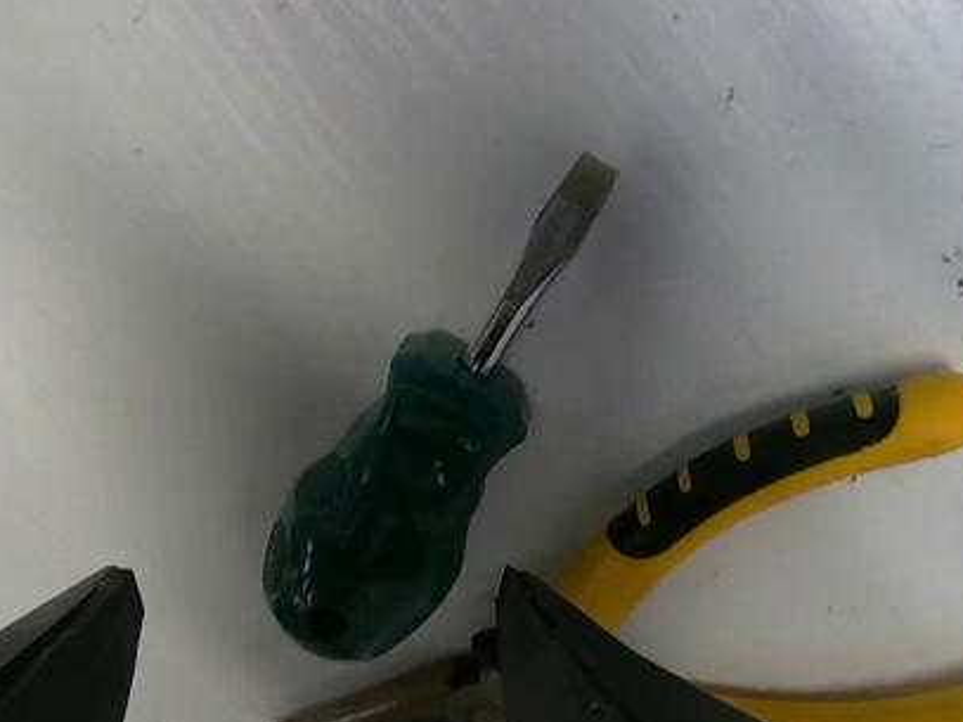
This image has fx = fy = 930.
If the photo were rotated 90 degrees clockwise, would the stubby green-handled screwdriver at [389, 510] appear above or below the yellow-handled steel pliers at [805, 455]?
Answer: above
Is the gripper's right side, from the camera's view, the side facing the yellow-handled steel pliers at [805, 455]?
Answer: yes
